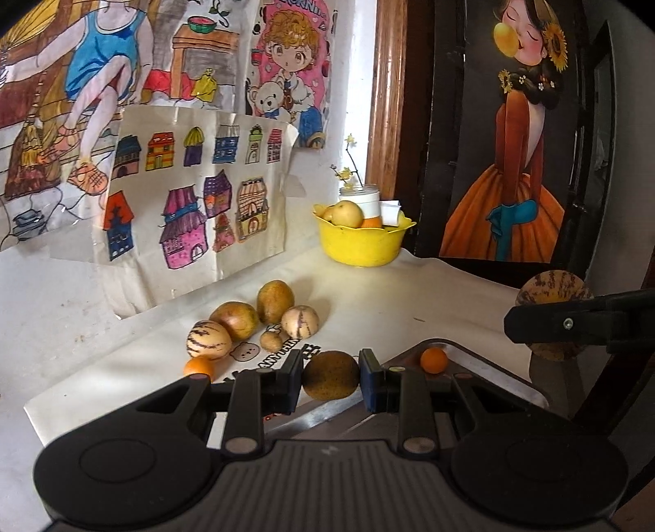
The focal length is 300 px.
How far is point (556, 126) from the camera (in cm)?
79.7
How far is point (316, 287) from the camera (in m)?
0.54
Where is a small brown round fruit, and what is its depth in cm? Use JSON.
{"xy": [237, 316], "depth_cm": 35.9}
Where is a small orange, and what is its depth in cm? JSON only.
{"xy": [433, 359], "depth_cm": 34.8}
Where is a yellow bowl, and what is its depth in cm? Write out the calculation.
Position in the image: (369, 246)
Opposite edges: (319, 234), (401, 240)
Apparent size = √((401 − 319)² + (240 − 234)²) = 82 px
True size ≈ 16.6 cm
Depth = focal length × true size ÷ apparent size = 300 × 16.6 ÷ 82 = 60.7 cm
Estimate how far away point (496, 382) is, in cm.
32.7
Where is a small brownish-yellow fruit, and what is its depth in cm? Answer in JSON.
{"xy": [330, 375], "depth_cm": 13.6}
